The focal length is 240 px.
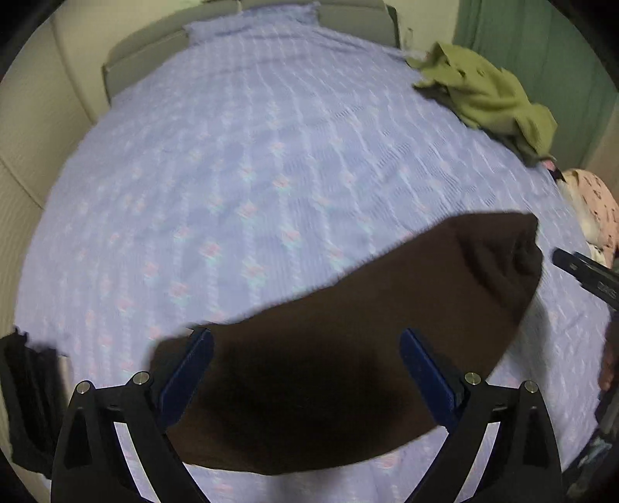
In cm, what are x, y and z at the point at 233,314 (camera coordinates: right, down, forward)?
(-8.4, 5.8, 25.7)

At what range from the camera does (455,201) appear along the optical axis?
33.0 cm

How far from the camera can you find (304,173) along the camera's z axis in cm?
34.8

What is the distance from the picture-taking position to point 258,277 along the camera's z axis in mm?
276

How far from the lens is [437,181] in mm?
348

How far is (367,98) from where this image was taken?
471mm

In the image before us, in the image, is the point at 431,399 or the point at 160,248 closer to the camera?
the point at 431,399

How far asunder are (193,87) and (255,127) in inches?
19.04

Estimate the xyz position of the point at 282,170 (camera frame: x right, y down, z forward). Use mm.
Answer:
(-39, -143, 350)

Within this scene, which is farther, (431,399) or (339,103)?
(339,103)

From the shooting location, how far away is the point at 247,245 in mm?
295

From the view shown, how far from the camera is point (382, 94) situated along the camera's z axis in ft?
1.636

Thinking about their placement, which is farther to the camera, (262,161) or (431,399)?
(262,161)

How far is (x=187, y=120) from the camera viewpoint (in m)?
0.456

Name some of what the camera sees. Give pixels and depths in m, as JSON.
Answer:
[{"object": "lilac patterned bedspread", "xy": [232, 174], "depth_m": 0.350}]

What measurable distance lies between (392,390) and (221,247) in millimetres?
255

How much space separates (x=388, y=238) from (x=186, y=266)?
0.268 metres

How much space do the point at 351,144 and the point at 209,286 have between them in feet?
1.075
